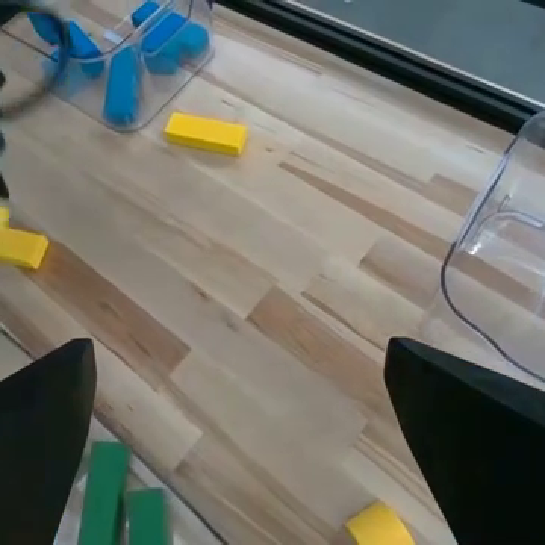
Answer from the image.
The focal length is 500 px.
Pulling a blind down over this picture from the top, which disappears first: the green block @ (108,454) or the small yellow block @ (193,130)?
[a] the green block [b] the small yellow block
b
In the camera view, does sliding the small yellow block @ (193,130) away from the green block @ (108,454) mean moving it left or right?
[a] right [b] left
a
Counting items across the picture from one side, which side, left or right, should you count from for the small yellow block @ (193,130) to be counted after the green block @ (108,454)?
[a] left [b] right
a
